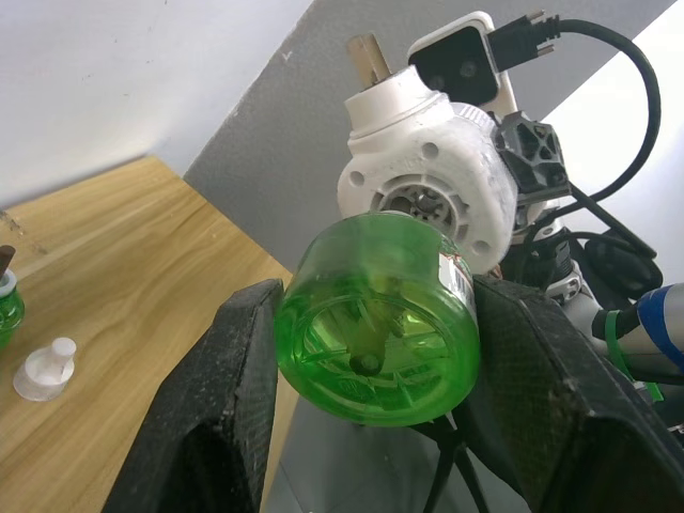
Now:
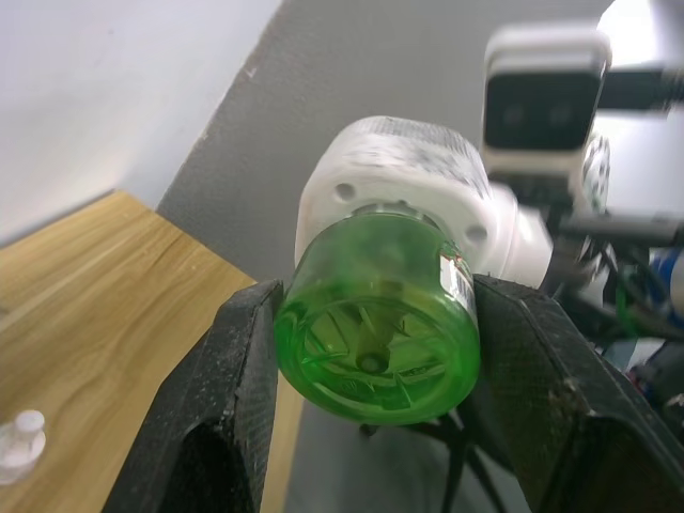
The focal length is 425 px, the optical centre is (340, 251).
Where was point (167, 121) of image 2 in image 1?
[202, 94]
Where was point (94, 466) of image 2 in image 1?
[113, 398]
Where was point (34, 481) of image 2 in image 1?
[62, 402]
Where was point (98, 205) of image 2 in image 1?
[132, 167]
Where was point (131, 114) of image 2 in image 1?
[172, 83]
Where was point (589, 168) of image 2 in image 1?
moved
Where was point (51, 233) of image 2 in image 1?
[88, 187]
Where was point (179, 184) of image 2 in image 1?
[205, 157]
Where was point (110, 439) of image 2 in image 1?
[128, 378]
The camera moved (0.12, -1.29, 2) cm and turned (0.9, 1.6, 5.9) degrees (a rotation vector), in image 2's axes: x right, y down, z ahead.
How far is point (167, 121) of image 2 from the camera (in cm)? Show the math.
Match in image 1: (202, 94)
Lens distortion: small
Corrected for the turn = (202, 94) rotated by (-0.9, -1.6, -5.9) degrees = (174, 116)
Parallax in x = 174 - 167 = 7 px, too small to triangulate
Estimated depth ≈ 49.2 cm
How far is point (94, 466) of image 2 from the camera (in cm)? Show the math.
Match in image 1: (113, 398)
Lens distortion: small
Corrected for the turn = (113, 398) rotated by (-0.9, -1.6, -5.9) degrees = (113, 432)
Parallax in y = 432 - 466 = -34 px
Pixels from centre = 432 - 251 = 181 px
Depth = (focal length · move down - pixels from centre · move ahead) / parallax = (425 · (-1.29) - 181 · 2) / (-34) = (-548.25 - 362) / (-34) = -910.25 / (-34) = 26.8 cm
